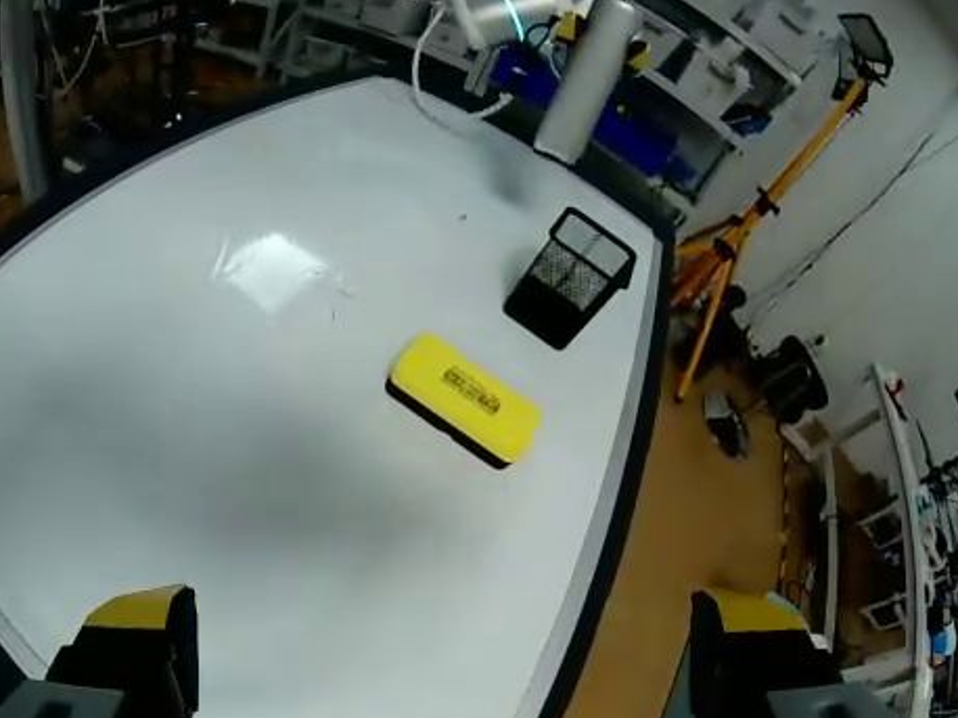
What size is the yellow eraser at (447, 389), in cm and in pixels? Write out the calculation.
Physical size ≈ 10.9 cm
Opposite edges: (401, 356), (527, 445)
Size in pixels = √((527 − 401)² + (445 − 356)²) = 154 px
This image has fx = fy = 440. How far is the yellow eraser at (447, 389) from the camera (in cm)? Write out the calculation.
Distance from the camera = focal length × physical size ÷ size in pixels = 440 × 10.9 ÷ 154 = 31.1 cm
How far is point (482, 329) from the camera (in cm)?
38.5
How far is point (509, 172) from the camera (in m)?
0.571
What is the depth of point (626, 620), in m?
1.155
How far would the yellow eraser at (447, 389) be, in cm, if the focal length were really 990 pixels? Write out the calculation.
Distance from the camera = focal length × physical size ÷ size in pixels = 990 × 10.9 ÷ 154 = 70.1 cm
